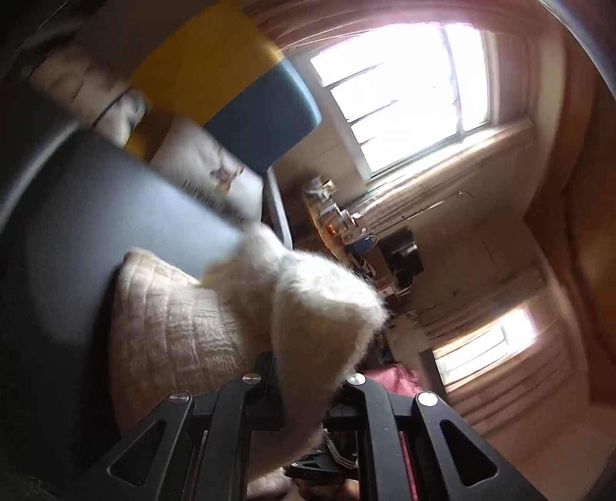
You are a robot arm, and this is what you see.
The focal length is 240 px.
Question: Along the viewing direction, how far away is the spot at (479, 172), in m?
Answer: approximately 1.668 meters

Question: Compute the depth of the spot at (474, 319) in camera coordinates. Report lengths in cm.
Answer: approximately 256.7 centimeters

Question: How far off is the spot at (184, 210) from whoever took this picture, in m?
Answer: approximately 0.405 meters

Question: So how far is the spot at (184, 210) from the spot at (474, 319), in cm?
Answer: approximately 342.0 centimeters

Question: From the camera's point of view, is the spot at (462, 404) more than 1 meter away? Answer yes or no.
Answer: yes

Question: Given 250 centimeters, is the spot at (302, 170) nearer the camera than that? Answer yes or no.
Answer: yes

